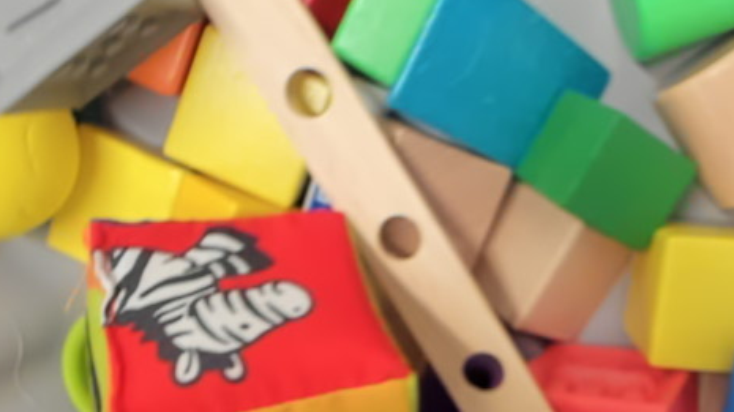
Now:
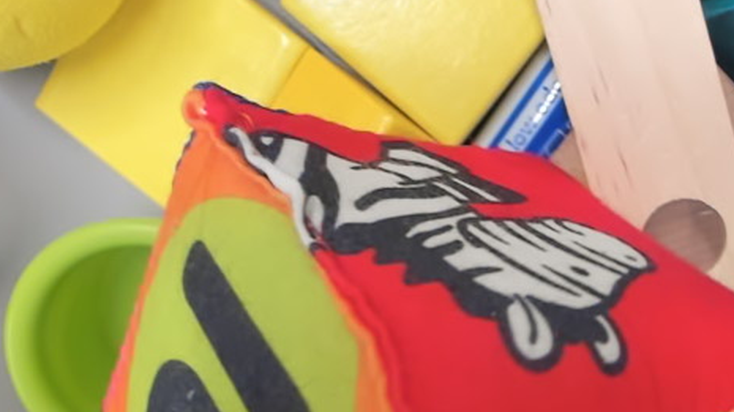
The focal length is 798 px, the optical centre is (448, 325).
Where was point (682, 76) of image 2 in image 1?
[370, 149]
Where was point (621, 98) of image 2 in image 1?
[344, 167]
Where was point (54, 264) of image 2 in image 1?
[76, 332]
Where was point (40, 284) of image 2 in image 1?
[71, 345]
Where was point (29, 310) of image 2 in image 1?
[69, 360]
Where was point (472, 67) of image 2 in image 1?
[281, 161]
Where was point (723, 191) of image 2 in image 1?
[410, 205]
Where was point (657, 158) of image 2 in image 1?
[372, 195]
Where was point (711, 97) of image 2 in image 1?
[385, 157]
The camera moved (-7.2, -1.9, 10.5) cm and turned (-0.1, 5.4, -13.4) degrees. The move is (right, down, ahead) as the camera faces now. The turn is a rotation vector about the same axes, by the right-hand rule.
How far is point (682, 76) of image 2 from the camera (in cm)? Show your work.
Same point in image 1: (370, 149)
Lens distortion: small
Without the rotation = (370, 149) rotated by (0.1, -5.4, 13.4) degrees = (338, 123)
Parallax in x = 338 - 682 = -344 px
Pixels from centre = 338 - 448 = -110 px
Depth = (focal length * move right - pixels from centre * move ahead) / parallax = (798 * (-7.2) - (-110) * 10.5) / (-344) = (-5745.6 - (-1155)) / (-344) = -4590.6 / (-344) = 13.3 cm
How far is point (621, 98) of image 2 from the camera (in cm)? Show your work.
Same point in image 1: (344, 167)
Lens distortion: small
Without the rotation = (344, 167) rotated by (0.1, -5.4, 13.4) degrees = (308, 134)
Parallax in x = 308 - 621 = -313 px
Pixels from centre = 308 - 448 = -140 px
Depth = (focal length * move right - pixels from centre * move ahead) / parallax = (798 * (-7.2) - (-140) * 10.5) / (-313) = (-5745.6 - (-1470)) / (-313) = -4275.6 / (-313) = 13.7 cm
